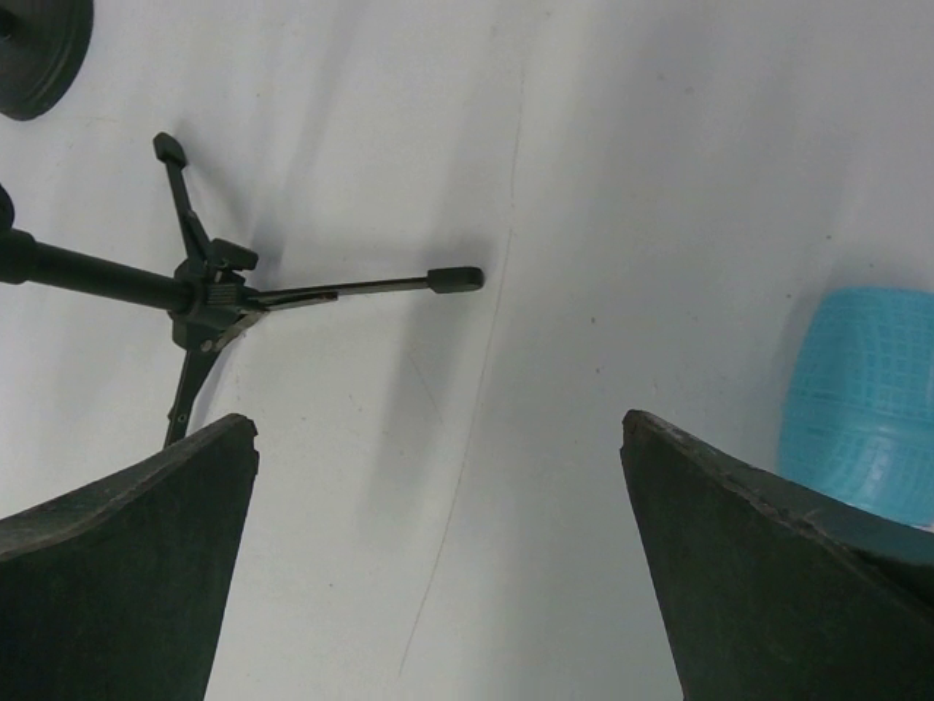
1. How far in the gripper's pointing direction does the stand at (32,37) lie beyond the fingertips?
33.4 cm
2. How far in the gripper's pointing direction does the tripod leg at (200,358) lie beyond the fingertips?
10.2 cm
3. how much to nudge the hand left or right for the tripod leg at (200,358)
11.2 cm to the left
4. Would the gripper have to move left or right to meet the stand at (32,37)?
left
